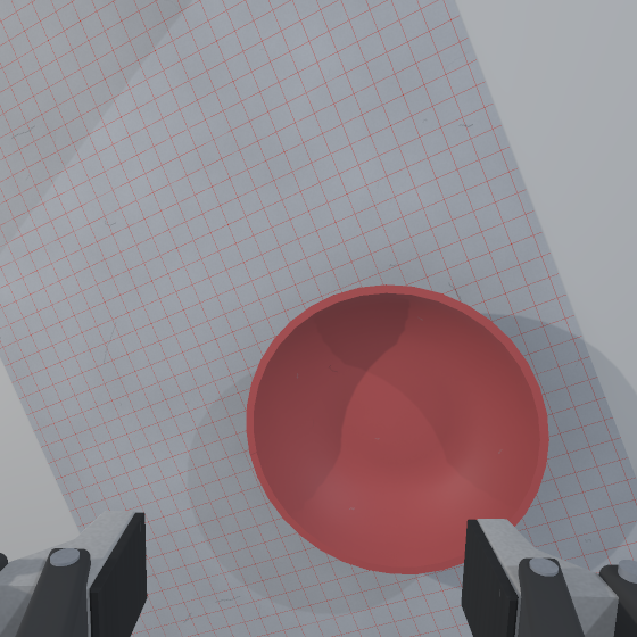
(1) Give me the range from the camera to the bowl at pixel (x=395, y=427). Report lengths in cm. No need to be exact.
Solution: 24 cm.
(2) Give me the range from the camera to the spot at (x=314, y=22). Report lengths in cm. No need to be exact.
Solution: 23 cm.
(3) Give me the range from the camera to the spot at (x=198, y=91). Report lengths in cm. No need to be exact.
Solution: 24 cm.
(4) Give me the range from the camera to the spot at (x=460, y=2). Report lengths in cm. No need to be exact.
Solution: 22 cm.
